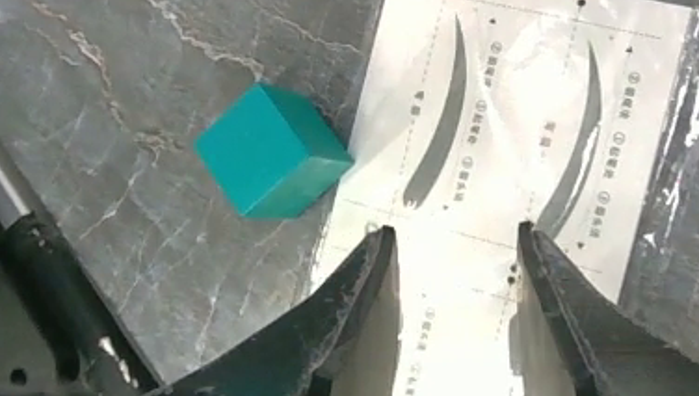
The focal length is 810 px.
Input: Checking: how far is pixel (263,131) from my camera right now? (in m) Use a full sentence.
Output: Seen from the camera, pixel (263,131) lies at a depth of 0.204 m.
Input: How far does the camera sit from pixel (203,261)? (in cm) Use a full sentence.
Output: Relative to the camera, pixel (203,261) sits at a depth of 24.1 cm.
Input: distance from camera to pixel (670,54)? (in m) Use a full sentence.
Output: In camera coordinates, pixel (670,54) has a depth of 0.188 m.
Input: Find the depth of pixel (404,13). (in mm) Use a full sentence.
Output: The range from the camera to pixel (404,13) is 216 mm.
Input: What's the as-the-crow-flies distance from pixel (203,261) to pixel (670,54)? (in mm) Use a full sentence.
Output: The 3D distance between pixel (203,261) and pixel (670,54) comes to 142 mm.
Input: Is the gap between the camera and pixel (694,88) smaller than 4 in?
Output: no
